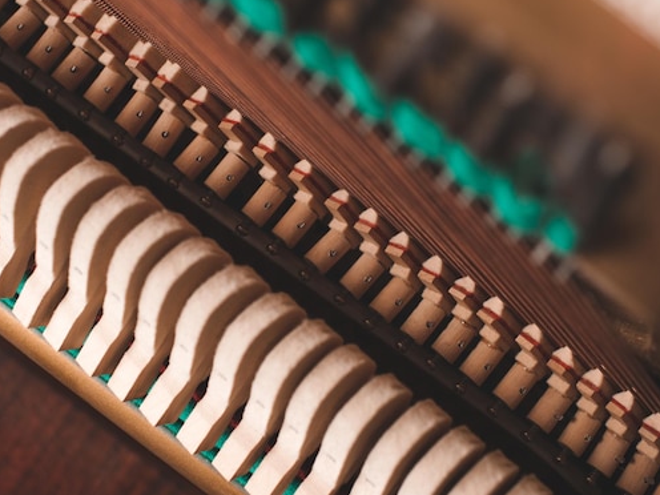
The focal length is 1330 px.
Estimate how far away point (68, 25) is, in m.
0.449
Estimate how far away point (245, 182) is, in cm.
43.2
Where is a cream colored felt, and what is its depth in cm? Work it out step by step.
Position in the image: (60, 236)
Edges: (24, 324), (92, 159)
Span in pixels = sqrt((92 - 24)^2 + (324 - 159)^2) = 178 px
Real span ≈ 5.2 cm
Distance from the camera = focal length * real span / span in pixels = 1330 * 5.2 / 178 = 38.9 cm
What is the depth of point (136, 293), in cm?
38.3
